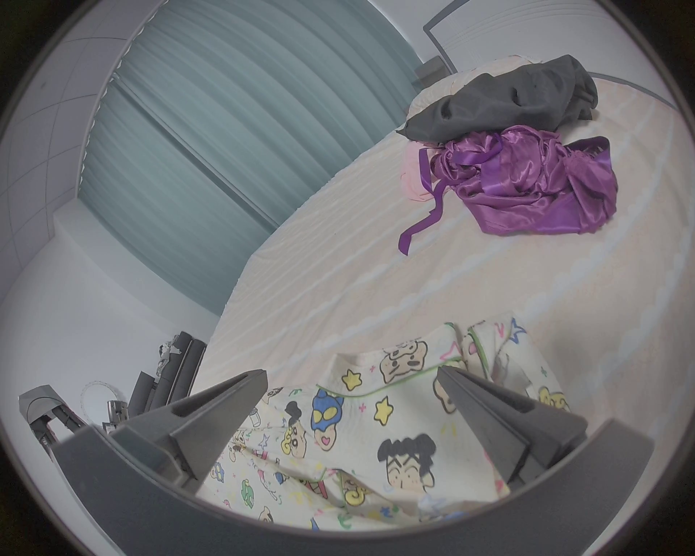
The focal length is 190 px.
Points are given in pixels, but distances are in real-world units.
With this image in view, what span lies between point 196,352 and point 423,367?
241.8 centimetres

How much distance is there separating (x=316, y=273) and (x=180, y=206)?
1.796 meters

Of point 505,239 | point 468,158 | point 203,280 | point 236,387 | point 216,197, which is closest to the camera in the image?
point 236,387

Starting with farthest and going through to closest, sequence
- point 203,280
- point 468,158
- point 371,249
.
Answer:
point 203,280, point 371,249, point 468,158

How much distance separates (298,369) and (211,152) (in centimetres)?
168.6

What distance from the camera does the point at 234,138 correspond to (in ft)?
3.451

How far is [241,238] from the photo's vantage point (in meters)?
1.553

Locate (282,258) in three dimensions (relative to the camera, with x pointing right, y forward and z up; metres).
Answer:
(-0.244, 0.692, 0.073)

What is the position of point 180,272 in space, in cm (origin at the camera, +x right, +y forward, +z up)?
(-191.9, 171.9, 6.2)

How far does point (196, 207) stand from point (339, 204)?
153.0 centimetres

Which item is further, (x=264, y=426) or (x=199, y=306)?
(x=199, y=306)

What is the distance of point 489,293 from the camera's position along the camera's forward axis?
0.149 m

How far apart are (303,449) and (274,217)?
5.222 feet

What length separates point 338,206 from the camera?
0.617 metres

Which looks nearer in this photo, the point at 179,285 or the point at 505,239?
the point at 505,239

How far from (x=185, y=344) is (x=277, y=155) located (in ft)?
7.039

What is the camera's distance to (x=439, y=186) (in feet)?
0.870

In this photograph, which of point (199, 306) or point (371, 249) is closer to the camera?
point (371, 249)

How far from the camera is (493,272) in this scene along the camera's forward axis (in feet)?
0.513

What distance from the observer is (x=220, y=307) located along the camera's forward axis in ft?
6.818

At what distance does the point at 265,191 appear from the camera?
1.332 m

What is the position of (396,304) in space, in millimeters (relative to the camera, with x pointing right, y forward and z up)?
(60, 216, -31)

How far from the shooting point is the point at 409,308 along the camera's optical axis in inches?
7.92
